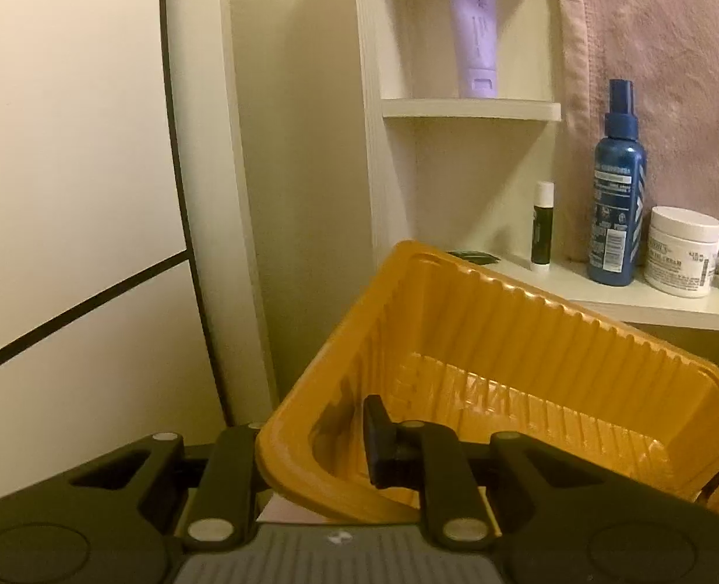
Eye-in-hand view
the point at (x=557, y=108) depth from viewpoint - 23 cm
sensor-to-point at (x=708, y=266) distance - 25 cm
estimated depth of the point at (x=624, y=427) - 26 cm
closest between the point at (x=495, y=179) and the point at (x=28, y=294) - the point at (x=28, y=294)
measured distance the point at (x=624, y=427) to the point at (x=495, y=179) - 23 cm
